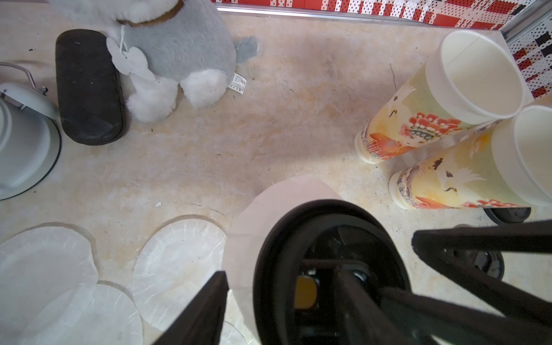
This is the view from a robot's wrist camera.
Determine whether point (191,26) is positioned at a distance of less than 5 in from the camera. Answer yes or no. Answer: no
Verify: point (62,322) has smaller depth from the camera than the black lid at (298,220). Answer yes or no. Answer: no
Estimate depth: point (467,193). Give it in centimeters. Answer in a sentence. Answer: From the lens, point (467,193) is about 20.7 cm away.
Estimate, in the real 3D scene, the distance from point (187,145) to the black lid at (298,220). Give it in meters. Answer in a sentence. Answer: Going straight from point (187,145) to the black lid at (298,220) covers 0.238 m.
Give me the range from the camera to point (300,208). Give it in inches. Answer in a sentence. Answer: Seen from the camera, point (300,208) lies at a depth of 4.2 in.
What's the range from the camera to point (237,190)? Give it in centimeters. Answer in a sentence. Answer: In this image, the depth of point (237,190) is roughly 28.0 cm.
